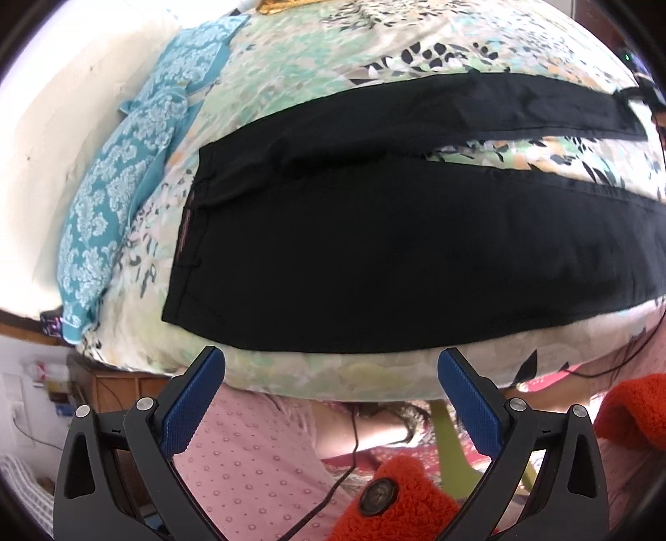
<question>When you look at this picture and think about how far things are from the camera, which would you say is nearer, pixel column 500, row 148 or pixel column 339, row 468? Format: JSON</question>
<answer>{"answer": "pixel column 500, row 148"}</answer>
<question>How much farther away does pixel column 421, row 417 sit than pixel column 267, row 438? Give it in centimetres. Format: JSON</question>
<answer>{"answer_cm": 21.6}</answer>
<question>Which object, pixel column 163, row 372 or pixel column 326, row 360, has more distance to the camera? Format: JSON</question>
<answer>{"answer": "pixel column 163, row 372"}</answer>
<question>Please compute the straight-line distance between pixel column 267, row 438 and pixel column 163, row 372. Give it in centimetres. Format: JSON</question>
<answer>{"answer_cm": 22.5}</answer>
